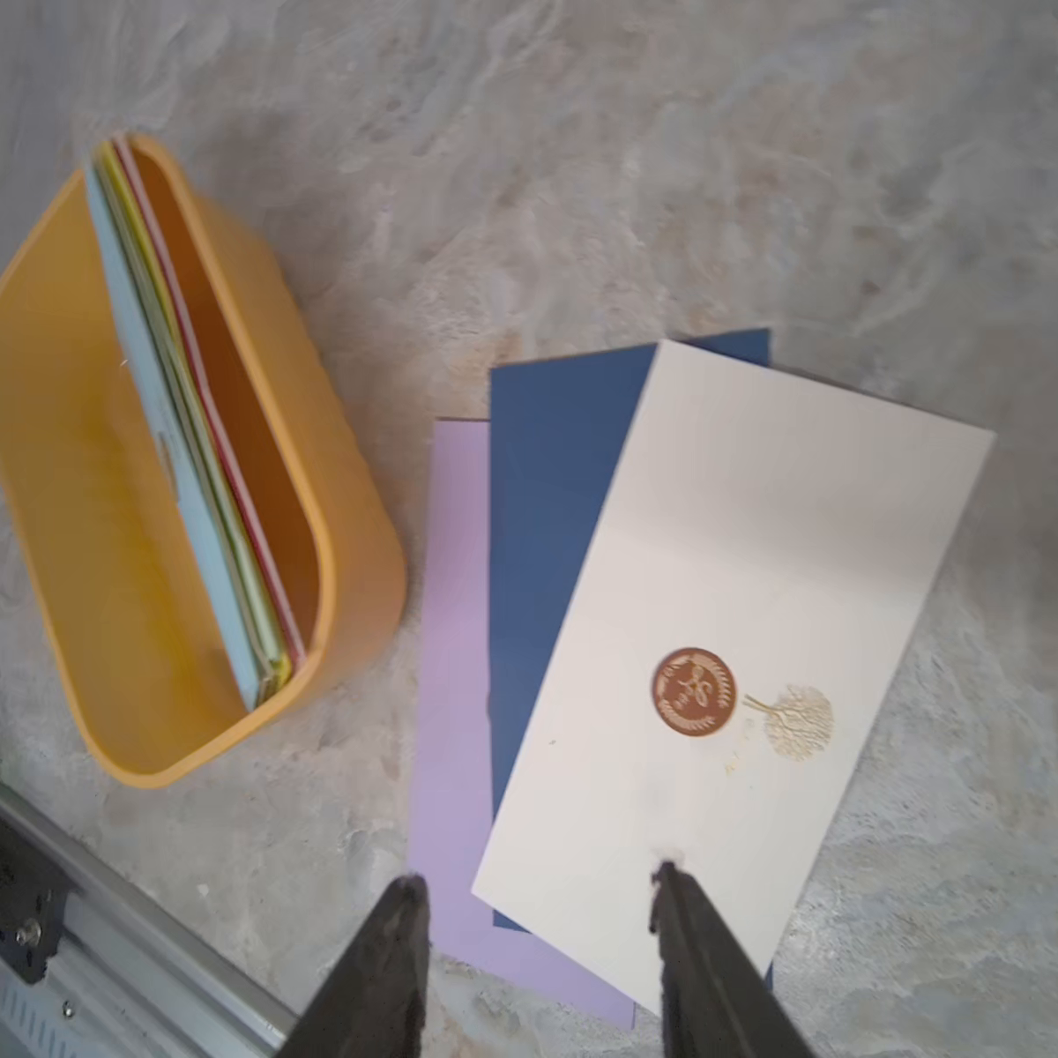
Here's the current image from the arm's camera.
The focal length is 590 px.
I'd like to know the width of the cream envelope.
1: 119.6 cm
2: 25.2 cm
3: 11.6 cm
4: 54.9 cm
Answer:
3
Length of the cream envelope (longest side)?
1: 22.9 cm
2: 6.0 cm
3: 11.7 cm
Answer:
1
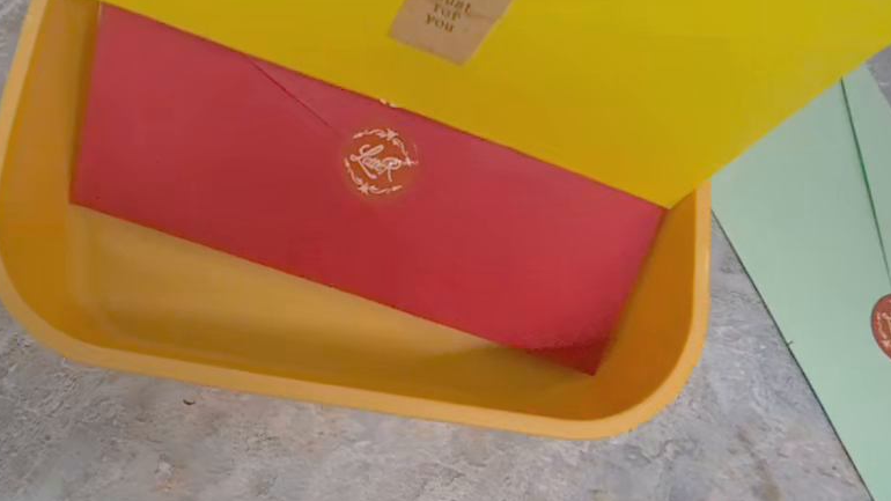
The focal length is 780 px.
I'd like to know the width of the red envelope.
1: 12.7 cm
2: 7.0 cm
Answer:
2
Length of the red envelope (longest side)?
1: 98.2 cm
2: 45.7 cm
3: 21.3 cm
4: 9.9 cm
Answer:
3
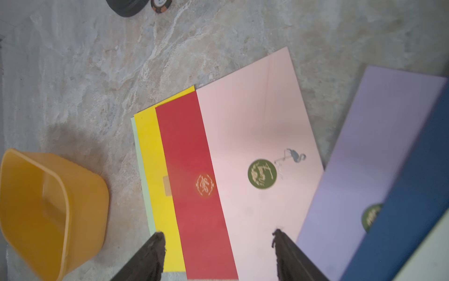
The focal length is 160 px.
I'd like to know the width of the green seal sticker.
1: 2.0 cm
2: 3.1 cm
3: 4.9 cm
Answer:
2
